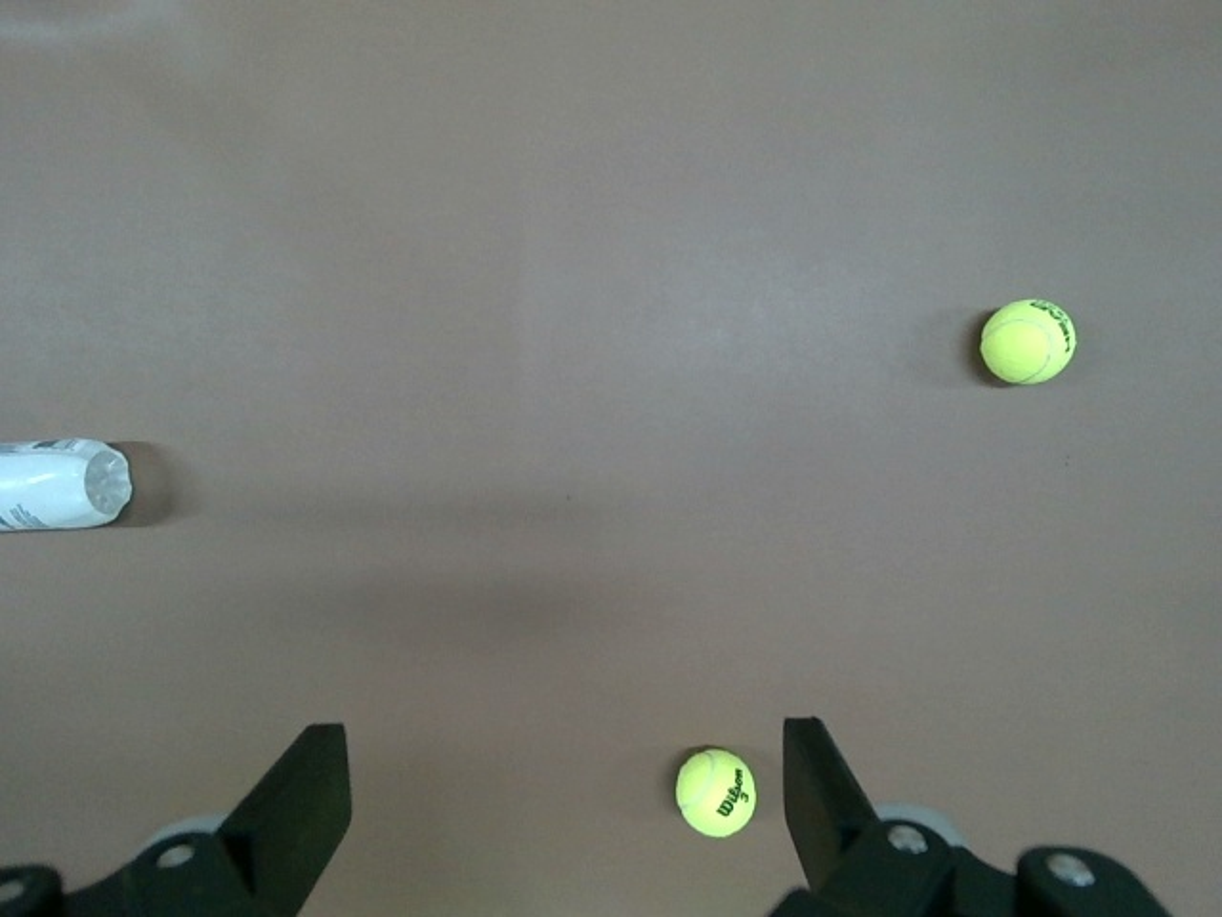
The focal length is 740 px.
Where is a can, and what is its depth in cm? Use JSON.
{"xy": [58, 482], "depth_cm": 58.1}
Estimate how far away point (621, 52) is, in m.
0.60
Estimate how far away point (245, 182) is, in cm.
62.0
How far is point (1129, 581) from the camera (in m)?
0.64
